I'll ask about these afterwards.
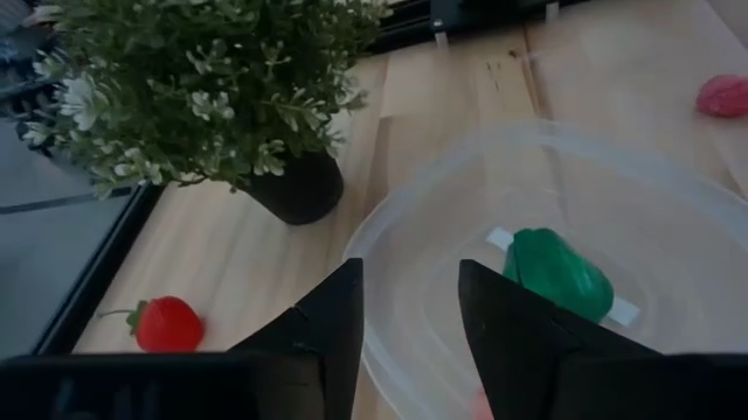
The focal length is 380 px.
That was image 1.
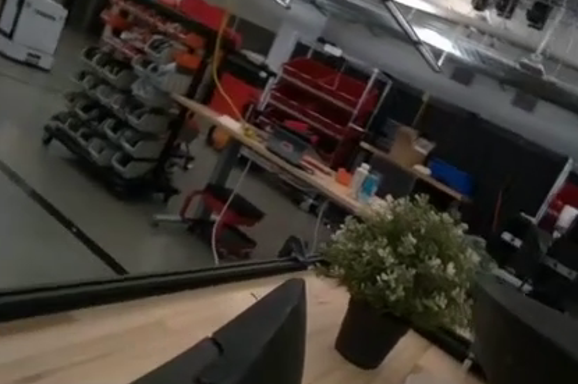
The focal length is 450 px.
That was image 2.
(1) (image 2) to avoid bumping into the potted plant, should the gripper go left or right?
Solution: Left
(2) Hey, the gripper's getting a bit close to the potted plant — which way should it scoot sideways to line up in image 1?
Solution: Left
